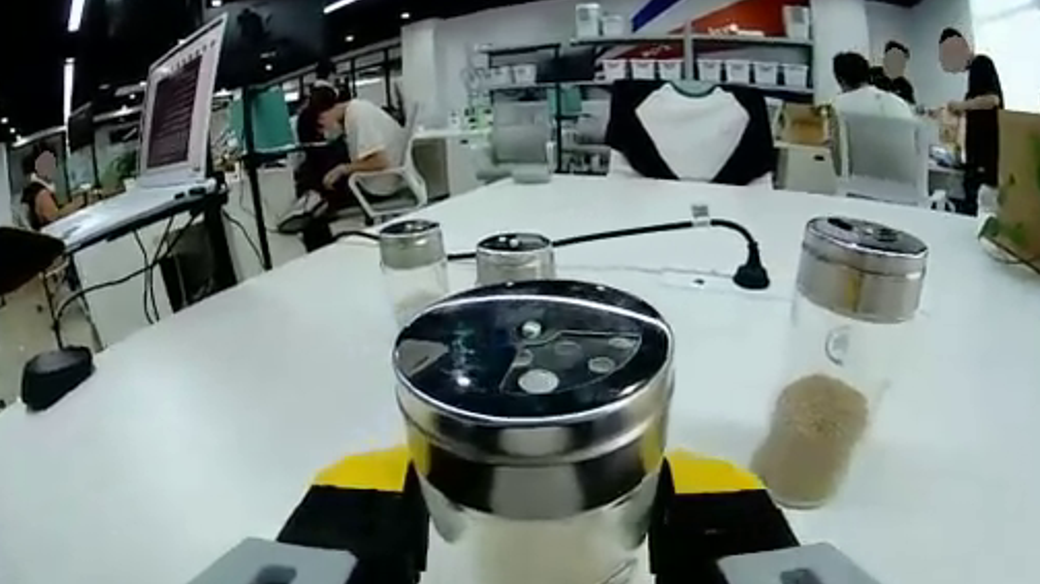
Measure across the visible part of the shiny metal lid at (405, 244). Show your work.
Actual size ≈ 4.1 cm
Edges: (381, 249), (442, 239)
Size in pixels = √((442 − 381)² + (249 − 239)²) = 62 px
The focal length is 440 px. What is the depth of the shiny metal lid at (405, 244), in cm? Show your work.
Depth = focal length × actual size / size in pixels = 440 × 4.1 / 62 = 29.1 cm
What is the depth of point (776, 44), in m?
3.753
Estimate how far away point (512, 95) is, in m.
5.512
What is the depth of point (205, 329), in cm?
32.1
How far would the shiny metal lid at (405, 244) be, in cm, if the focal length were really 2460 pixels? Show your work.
Depth = focal length × actual size / size in pixels = 2460 × 4.1 / 62 = 162.7 cm
